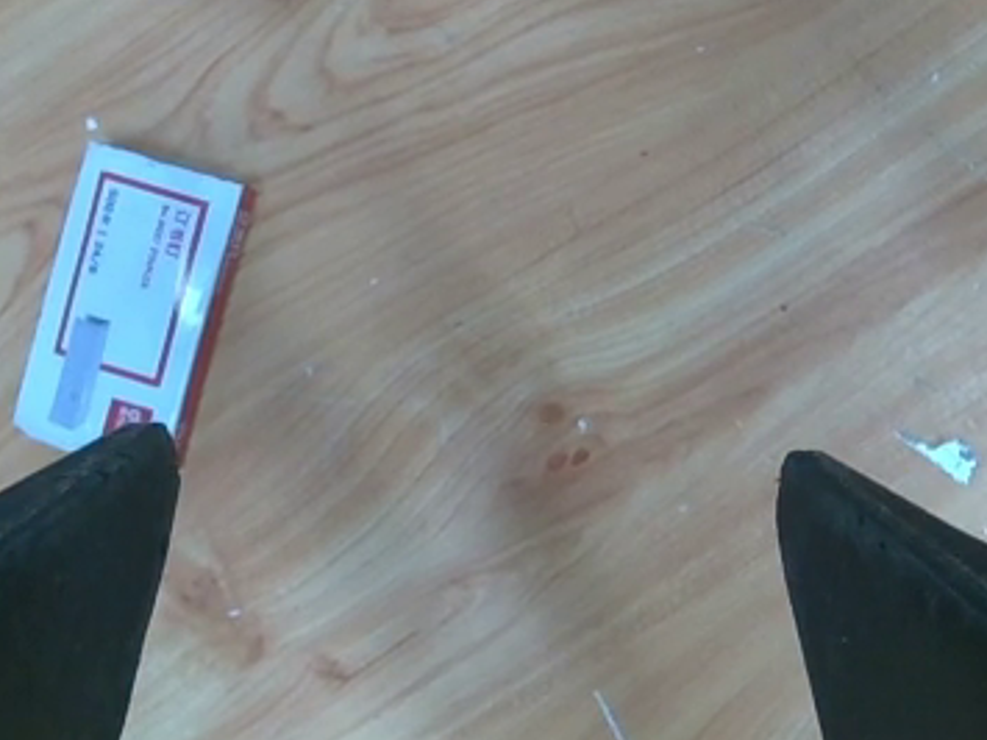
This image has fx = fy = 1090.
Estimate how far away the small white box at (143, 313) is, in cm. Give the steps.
True size ≈ 3.9 cm
Edge pixels: (49, 287), (215, 334)
Size in pixels = √((215 − 49)² + (334 − 287)²) = 173 px
Depth = focal length × true size / size in pixels = 1090 × 3.9 / 173 = 24.6 cm
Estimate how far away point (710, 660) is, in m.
0.24
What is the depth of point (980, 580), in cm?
9.5
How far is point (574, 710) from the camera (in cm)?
24.2
